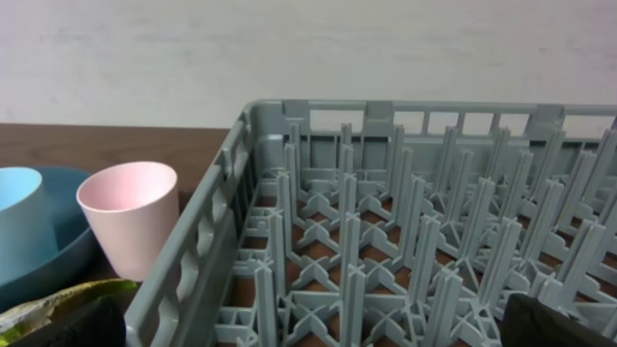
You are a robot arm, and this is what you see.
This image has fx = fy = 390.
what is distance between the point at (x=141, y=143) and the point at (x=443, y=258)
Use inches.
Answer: 17.9 inches or so.
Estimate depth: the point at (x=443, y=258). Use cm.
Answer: The depth is 35.5 centimetres.
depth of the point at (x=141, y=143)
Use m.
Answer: Maybe 0.581 metres.
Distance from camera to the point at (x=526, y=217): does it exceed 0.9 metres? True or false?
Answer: False.
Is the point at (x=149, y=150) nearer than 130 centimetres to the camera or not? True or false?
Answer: True.
